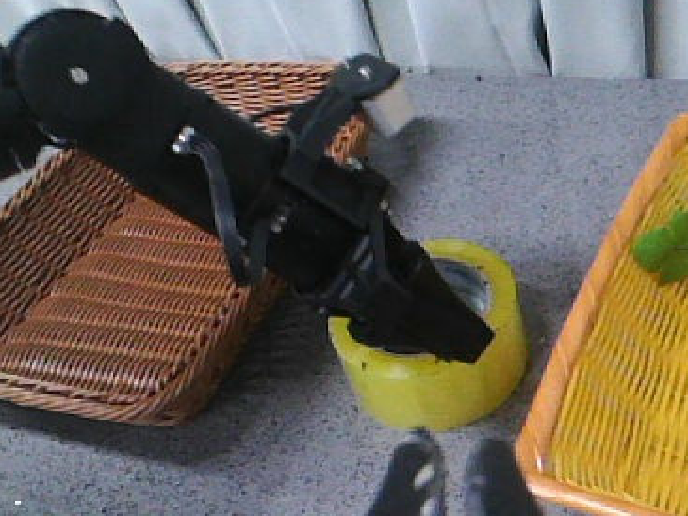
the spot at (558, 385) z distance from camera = 0.432 metres.
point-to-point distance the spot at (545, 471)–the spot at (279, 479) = 0.172 metres.
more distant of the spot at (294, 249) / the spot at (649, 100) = The spot at (649, 100).
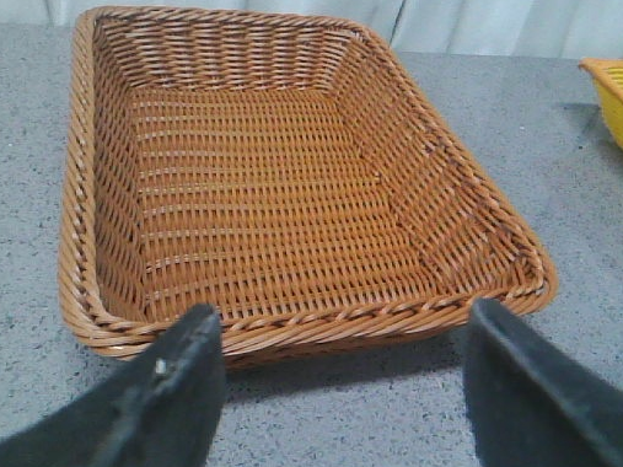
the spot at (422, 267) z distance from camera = 0.385 metres.
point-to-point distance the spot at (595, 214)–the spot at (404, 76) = 0.191 metres.
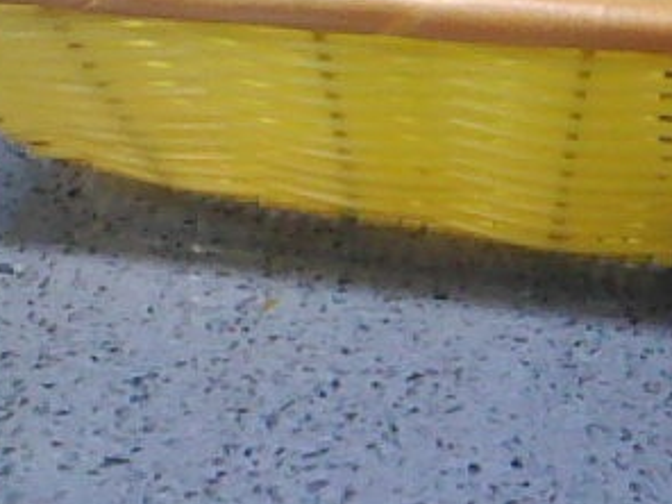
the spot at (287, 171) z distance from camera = 0.228 metres.
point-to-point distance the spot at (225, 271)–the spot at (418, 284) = 0.041 metres.
